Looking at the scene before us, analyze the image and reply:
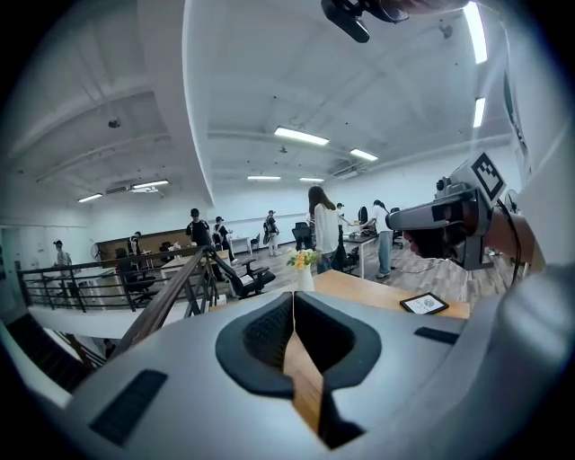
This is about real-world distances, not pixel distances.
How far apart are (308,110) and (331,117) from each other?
661 millimetres

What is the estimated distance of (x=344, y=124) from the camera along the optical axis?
2961mm

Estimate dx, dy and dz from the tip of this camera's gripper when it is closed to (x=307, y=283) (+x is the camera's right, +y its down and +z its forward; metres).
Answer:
(0.095, 0.246, 0.577)

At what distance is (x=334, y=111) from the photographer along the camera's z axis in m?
2.524

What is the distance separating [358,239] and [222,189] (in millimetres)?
5465

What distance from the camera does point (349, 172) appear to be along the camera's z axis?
17.918ft

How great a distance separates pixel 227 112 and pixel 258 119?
2.322ft

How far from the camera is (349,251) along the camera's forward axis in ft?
7.384

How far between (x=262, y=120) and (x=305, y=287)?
349.0cm

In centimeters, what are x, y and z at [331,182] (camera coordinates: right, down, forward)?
(226.1, -231.6, 668.0)

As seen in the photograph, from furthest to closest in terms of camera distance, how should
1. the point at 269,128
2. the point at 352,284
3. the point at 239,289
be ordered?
the point at 269,128 > the point at 239,289 > the point at 352,284

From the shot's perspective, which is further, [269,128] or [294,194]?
[294,194]

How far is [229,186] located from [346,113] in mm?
5016

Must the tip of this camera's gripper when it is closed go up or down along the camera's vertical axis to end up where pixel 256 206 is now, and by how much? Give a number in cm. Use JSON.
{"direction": "up", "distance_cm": 100.6}

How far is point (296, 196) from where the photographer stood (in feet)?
21.779

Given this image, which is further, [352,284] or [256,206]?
[256,206]

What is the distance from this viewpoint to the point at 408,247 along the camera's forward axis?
320.6 cm

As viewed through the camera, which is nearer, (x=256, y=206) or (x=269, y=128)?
(x=269, y=128)

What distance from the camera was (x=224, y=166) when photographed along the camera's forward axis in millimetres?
4168

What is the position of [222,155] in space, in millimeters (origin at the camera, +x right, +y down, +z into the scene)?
(-1968, -2134, 3543)

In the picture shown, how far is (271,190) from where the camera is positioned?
6.230 m

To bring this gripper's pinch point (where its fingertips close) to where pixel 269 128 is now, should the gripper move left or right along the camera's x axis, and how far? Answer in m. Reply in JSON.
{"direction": "left", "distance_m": 0.468}

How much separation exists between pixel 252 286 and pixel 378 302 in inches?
60.25

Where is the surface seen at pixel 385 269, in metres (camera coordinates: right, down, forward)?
(1.903, 0.819, 2.259)

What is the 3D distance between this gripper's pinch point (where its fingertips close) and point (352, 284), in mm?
920

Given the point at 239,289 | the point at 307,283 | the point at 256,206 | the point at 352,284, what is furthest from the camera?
the point at 256,206

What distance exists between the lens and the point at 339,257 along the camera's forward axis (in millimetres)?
2084
